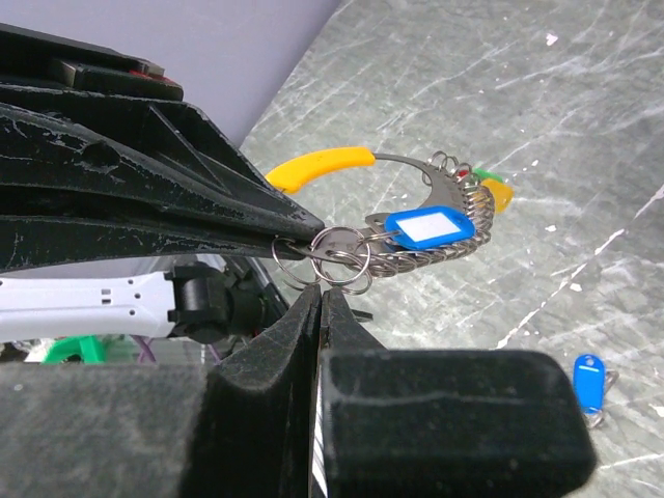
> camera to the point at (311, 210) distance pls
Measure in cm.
Depth: 56.7 cm.
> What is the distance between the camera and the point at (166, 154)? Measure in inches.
Looks like 6.1 in.
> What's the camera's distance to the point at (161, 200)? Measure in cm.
Approximately 12.9 cm.
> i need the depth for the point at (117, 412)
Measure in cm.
About 3.3 cm from the camera.
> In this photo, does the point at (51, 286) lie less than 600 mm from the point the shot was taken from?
yep
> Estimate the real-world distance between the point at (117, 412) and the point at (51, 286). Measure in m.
It's about 0.444 m.
